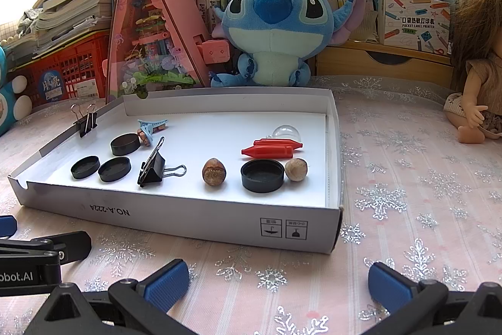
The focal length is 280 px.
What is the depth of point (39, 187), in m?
0.171
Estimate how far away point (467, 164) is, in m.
0.253
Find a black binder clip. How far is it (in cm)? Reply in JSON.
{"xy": [152, 169], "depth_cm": 21.3}
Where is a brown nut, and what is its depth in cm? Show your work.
Position in the image: (213, 171)
Endpoints: (205, 182), (222, 163)
Size in pixels = √((222 - 205)² + (182 - 163)²) = 25 px
Real size ≈ 2.0 cm
Depth = focal length · real size / size in pixels = 280 · 2.0 / 25 = 22.4 cm
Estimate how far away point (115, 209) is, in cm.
16.7
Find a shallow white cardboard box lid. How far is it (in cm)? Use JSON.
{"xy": [217, 123], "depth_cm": 31.9}
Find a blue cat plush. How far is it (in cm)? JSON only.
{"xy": [279, 20], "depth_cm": 29.0}
